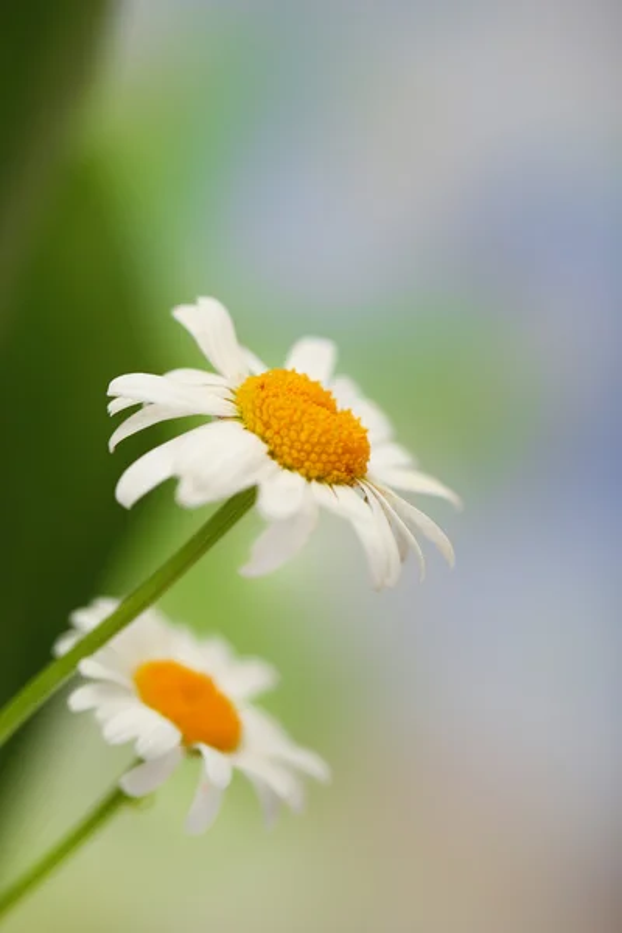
what depth is the yellow pollen disc at [304, 426] at
Report lengths in cm. Answer in JSON.
Answer:
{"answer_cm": 14.5}
Need depth of the drooping petal at [167, 392] from the camera. Report lengths in cm. Answer in JSON.
Answer:
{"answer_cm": 14.2}
Please report the distance between the lens and the white petal at [167, 415]. Report lengths in cm. Answer in JSON.
Answer:
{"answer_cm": 14.5}
Looking at this photo, would you say pixel [136, 686] is nearer to the camera than the white daisy at [280, 448]? Answer in JSON.
Answer:
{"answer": false}
